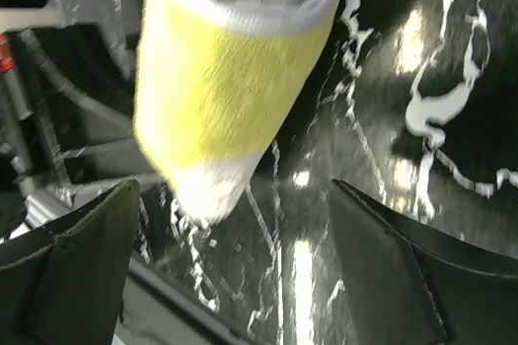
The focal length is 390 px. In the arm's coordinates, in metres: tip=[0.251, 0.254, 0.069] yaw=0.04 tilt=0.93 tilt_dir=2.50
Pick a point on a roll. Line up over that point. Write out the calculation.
Roll: at (223, 66)
Spot straight below the gripper: (318, 151)
Gap right in the picture ≈ -0.001 m
Gap up in the picture ≈ 0.047 m
Picture right, in the arm's axes = (cos(yaw), sin(yaw)) = (cos(0.04), sin(0.04)) = (0.999, 0.040)
Picture up, in the arm's axes = (-sin(yaw), cos(yaw)) = (-0.040, 0.999)
Move = gap right * picture right + gap up * picture up = -0.001 * (0.999, 0.040) + 0.047 * (-0.040, 0.999) = (-0.003, 0.047) m
New position = tip + move = (0.251, 0.254) + (-0.003, 0.047) = (0.248, 0.301) m
Length of the move = sqrt((-0.003)^2 + 0.047^2) = 0.047 m
Lined up already (within 0.02 m)? 0.047 >= 0.02, so no
